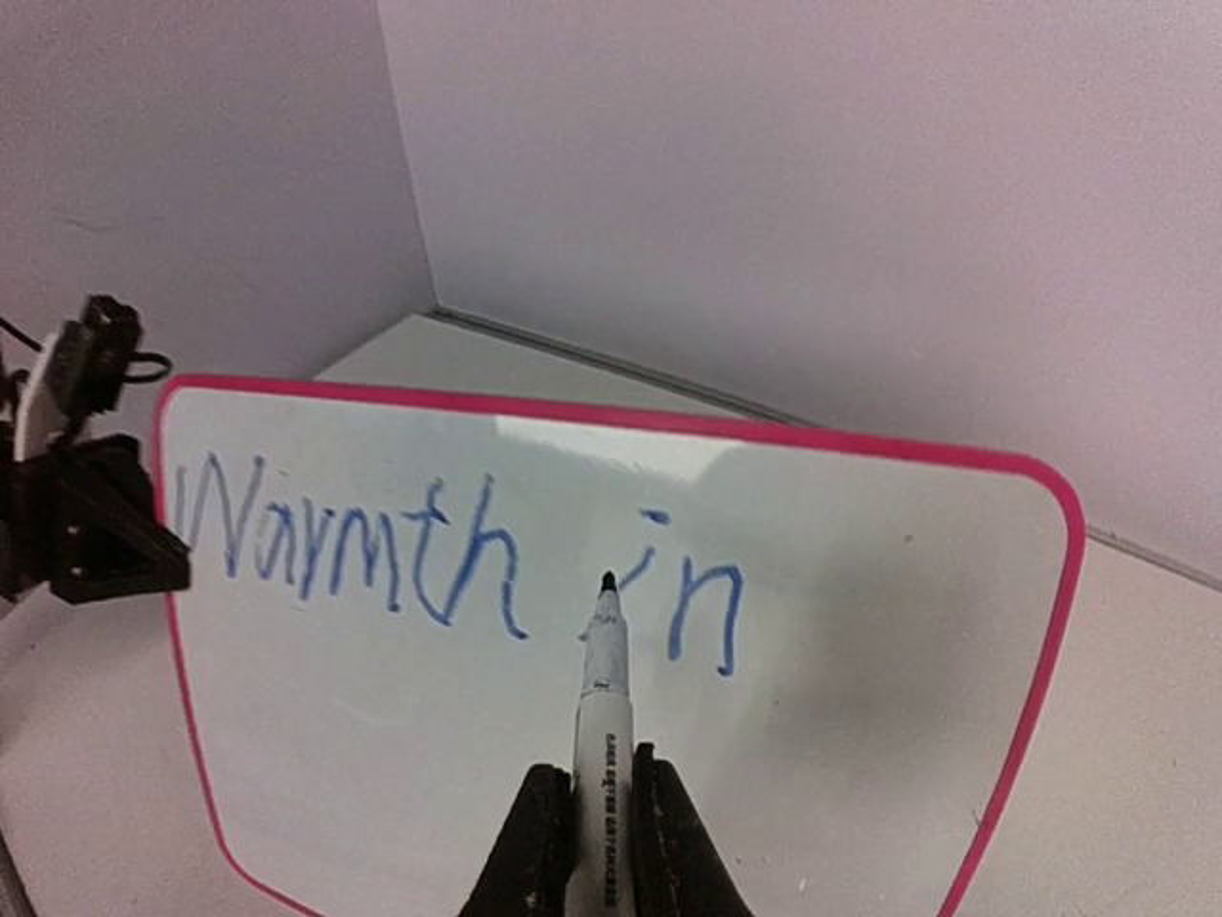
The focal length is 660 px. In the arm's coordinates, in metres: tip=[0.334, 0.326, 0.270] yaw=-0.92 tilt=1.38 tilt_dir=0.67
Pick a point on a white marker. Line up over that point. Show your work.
White marker: pixel (600, 887)
Spot straight below the gripper: (610, 788)
Error right in the image ≈ -0.002 m
Error up in the image ≈ -0.019 m
Image right, in the arm's axes = (cos(yaw), sin(yaw)) = (cos(-0.92), sin(-0.92)) = (0.606, -0.796)
Image up, in the arm's axes = (-sin(yaw), cos(yaw)) = (0.796, 0.606)
Move = error right × image right + error up × image up = -0.002 × (0.606, -0.796) + (-0.019) × (0.796, 0.606) = (-0.016, -0.010) m
Target = tip + move = (0.334, 0.326) + (-0.016, -0.010) = (0.318, 0.316) m
Distance to move = √((-0.016)² + (-0.010)²) = 0.019 m
Lined up before moving (within 0.02 m)? 0.019 < 0.02, so yes
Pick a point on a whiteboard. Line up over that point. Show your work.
Whiteboard: pixel (846, 602)
Spot straight below the gripper: (610, 788)
Error right in the image ≈ 0.064 m
Error up in the image ≈ 0.069 m
Image right, in the arm's axes = (cos(yaw), sin(yaw)) = (cos(-0.92), sin(-0.92)) = (0.606, -0.796)
Image up, in the arm's axes = (-sin(yaw), cos(yaw)) = (0.796, 0.606)
Move = error right × image right + error up × image up = 0.064 × (0.606, -0.796) + 0.069 × (0.796, 0.606) = (0.094, -0.009) m
Target = tip + move = (0.334, 0.326) + (0.094, -0.009) = (0.428, 0.317) m
Distance to move = √(0.094² + (-0.009)²) = 0.094 m
Lined up before moving (within 0.02 m)? 0.094 ≥ 0.02, so no
